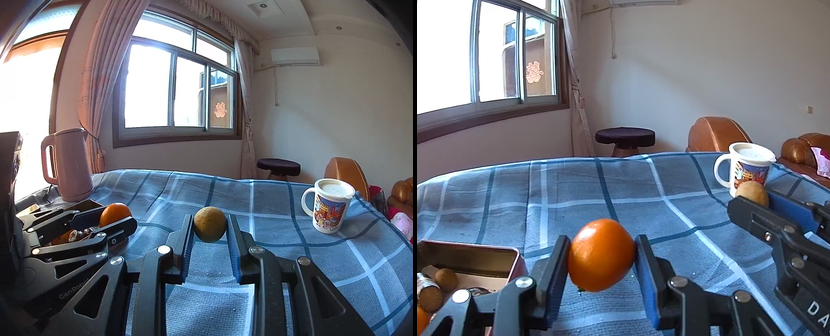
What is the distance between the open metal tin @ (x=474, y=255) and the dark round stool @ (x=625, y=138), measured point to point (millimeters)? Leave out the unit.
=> 1905
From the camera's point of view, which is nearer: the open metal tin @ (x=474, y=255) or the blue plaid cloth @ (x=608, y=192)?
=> open metal tin
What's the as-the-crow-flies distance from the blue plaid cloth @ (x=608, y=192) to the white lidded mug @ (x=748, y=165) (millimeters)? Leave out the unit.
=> 260
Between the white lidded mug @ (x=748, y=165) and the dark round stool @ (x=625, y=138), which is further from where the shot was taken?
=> dark round stool
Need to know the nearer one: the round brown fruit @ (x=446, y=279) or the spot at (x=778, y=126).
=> round brown fruit @ (x=446, y=279)
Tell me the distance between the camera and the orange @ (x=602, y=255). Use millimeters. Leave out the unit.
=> 95
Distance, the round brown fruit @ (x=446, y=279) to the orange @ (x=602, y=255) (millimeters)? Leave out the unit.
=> 198
